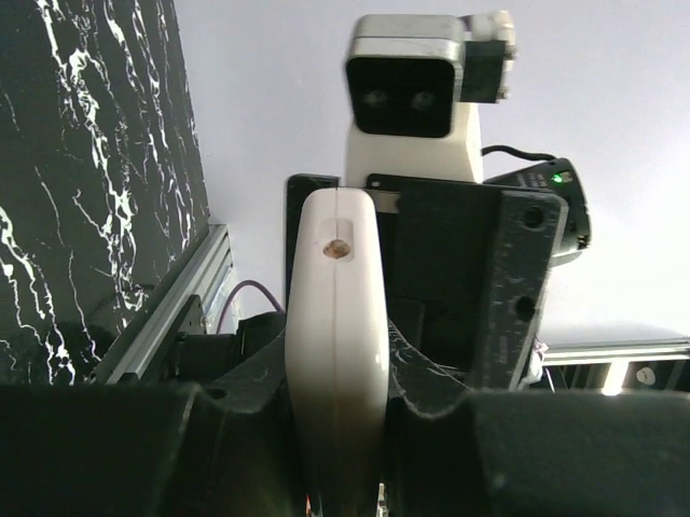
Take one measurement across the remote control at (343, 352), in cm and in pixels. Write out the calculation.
Actual size ≈ 1.7 cm
Opposite edges: (285, 352), (388, 352)
Apparent size = 388 − 285 = 103 px
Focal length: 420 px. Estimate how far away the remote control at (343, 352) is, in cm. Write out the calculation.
Depth = focal length × actual size ÷ apparent size = 420 × 1.7 ÷ 103 = 6.9 cm
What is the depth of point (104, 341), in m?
0.327
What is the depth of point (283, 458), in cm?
6.9
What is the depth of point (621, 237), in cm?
74.8
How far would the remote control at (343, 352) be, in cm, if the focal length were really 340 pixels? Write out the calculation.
Depth = focal length × actual size ÷ apparent size = 340 × 1.7 ÷ 103 = 5.6 cm
